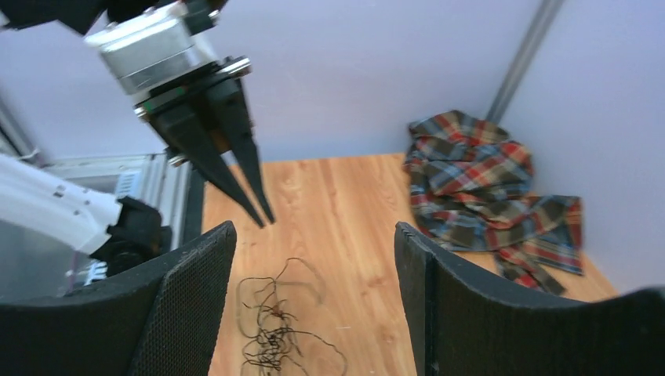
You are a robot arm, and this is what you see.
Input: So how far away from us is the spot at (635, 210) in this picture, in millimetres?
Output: ~546 millimetres
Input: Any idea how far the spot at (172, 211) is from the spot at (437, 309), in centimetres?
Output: ~62.4 centimetres
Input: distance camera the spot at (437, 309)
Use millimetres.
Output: ~93 millimetres
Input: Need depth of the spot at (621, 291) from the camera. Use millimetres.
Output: ~577 millimetres
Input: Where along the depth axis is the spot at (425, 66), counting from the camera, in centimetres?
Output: ~71.0 centimetres
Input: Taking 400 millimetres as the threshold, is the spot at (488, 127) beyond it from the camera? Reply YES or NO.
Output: YES
